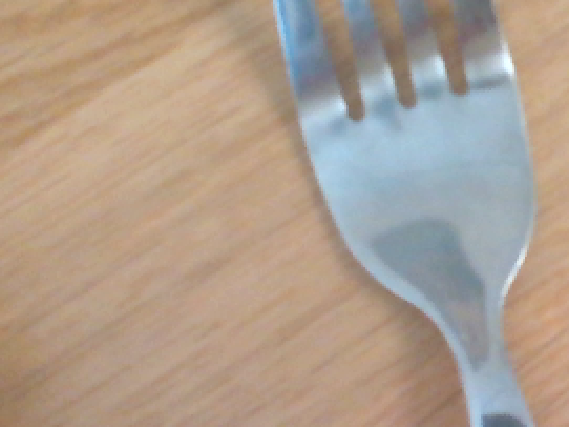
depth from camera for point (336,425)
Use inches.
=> 6.3 inches
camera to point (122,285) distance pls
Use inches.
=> 6.4 inches
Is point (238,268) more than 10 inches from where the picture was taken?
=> no
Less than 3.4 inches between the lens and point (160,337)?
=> no
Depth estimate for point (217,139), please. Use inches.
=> 6.4 inches
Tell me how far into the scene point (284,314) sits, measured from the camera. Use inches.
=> 6.3 inches
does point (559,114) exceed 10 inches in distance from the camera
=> no
